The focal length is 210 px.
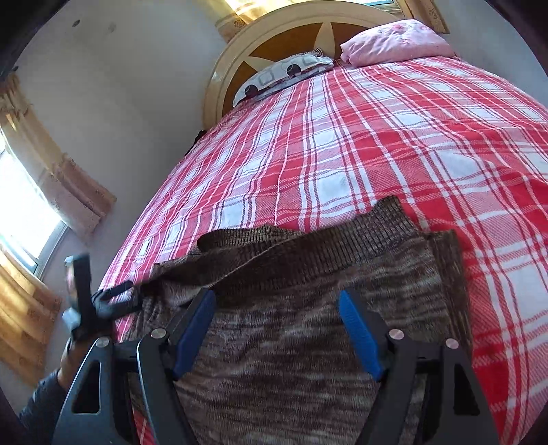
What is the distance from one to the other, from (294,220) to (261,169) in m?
0.18

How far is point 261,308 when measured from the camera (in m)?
0.18

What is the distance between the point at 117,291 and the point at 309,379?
1.153 ft

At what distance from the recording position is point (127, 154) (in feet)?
4.44

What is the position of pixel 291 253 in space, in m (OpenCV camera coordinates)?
(0.014, 0.017, 0.194)

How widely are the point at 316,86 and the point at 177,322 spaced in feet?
2.91

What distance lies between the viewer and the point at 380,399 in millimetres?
42

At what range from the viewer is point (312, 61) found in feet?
2.66

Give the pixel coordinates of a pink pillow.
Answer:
[394,45]

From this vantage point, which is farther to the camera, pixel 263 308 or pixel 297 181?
pixel 297 181

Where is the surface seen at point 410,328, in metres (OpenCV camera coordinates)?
(0.085, 0.059, 0.104)

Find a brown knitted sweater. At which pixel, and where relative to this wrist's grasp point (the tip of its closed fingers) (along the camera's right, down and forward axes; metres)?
[308, 308], offset (0.024, 0.021, 0.028)

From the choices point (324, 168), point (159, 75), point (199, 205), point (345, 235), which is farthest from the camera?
point (159, 75)

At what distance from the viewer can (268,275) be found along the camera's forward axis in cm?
19.4

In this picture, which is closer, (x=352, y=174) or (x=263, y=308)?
(x=263, y=308)

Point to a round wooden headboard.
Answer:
(274, 45)

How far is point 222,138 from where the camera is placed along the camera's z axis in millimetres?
805

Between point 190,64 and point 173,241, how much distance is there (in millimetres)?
1665

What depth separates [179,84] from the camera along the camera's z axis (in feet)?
4.29

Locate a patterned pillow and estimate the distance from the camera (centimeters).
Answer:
(281,72), 89.8 centimeters

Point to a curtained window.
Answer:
[27,192]

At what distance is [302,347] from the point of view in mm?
137
